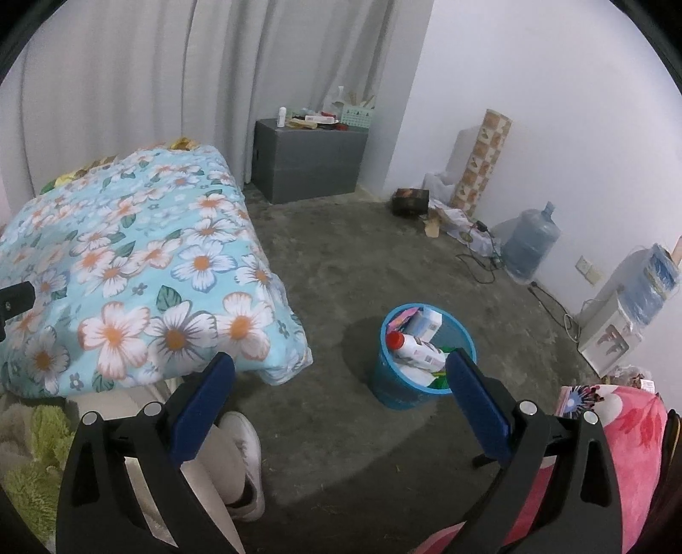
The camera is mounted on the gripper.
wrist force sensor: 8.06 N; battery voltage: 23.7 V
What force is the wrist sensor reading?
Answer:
8.06 N
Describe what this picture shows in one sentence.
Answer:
A bedroom with a flower-patterned bed, a blue bucket of items on a bare grey floor, a grey box by the curtains, and water jugs along a white wall, seen between two dark gripper fingers.
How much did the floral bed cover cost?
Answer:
The photo can't show that.
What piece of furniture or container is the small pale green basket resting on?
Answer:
It is on top of the grey box near the curtains.
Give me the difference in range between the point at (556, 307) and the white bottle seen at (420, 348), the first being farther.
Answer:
603 mm
